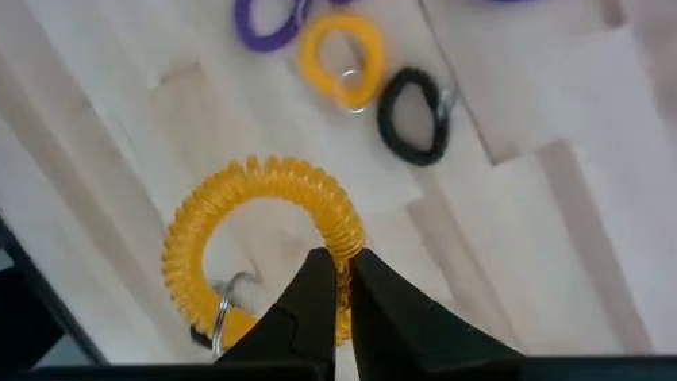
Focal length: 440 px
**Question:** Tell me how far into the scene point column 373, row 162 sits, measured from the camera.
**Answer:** 28.2 cm

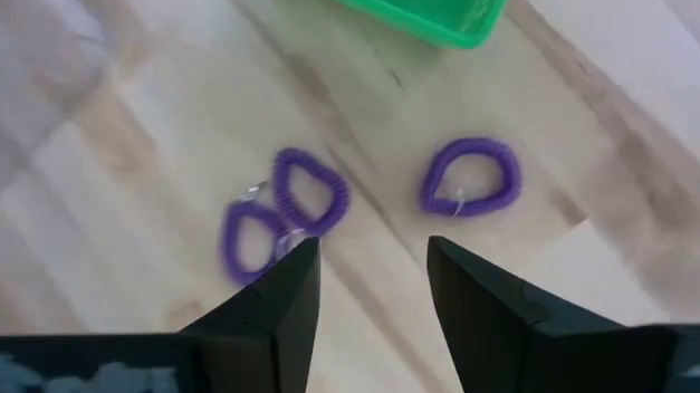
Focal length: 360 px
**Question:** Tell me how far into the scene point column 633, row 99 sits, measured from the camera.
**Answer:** 18.3 cm

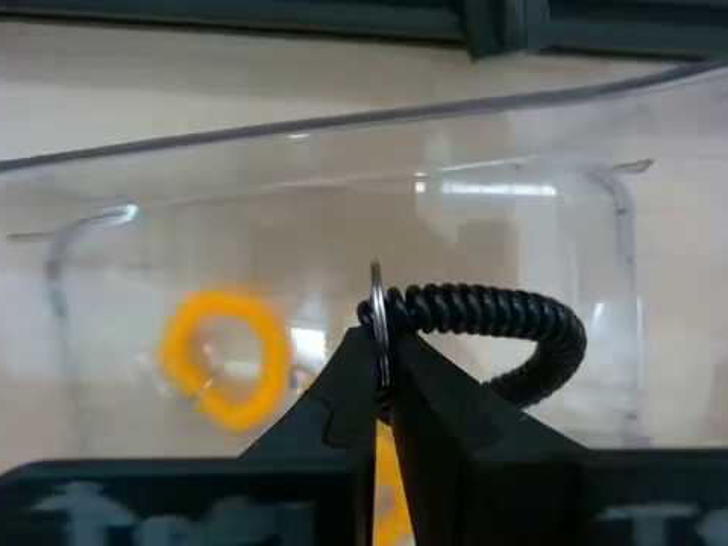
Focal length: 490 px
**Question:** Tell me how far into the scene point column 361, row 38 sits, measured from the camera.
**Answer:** 18.4 cm

